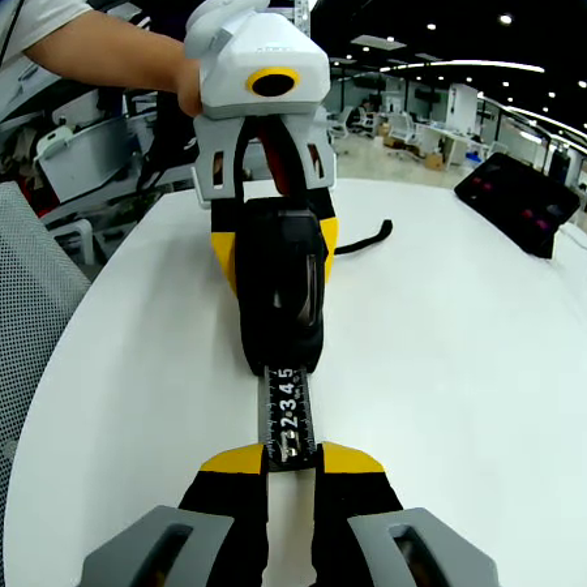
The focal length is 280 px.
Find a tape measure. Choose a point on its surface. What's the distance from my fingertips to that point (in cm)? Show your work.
Where the fingertips would meet: pixel (301, 433), depth ≈ 12.5 cm
Tape measure: pixel (287, 437), depth ≈ 11.7 cm
Ahead = object depth − fingertip depth = 11.7 − 12.5 = -0.8 cm
Right of the fingertips ≈ -0.7 cm
Down from the fingertips ≈ -0.2 cm
Distance = √(ahead² + right² + down²) = √((-0.8)² + (-0.7)² + (-0.2)²) = 1.1 cm
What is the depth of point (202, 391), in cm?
15.3
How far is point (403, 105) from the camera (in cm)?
406.0
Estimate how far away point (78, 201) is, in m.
0.832
